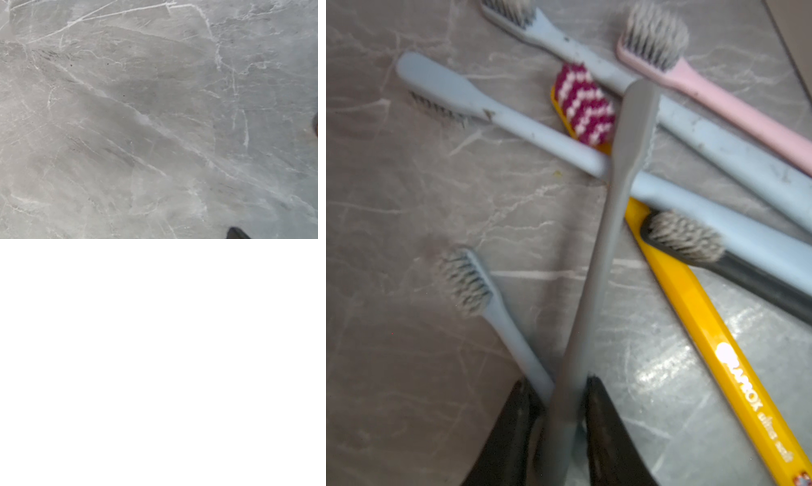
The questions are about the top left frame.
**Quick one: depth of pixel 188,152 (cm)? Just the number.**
22.0

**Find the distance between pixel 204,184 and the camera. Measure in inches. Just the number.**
8.6

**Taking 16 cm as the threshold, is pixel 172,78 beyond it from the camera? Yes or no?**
yes

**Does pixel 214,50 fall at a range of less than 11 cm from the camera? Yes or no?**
no

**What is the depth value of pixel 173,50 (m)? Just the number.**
0.229

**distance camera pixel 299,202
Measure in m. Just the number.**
0.225

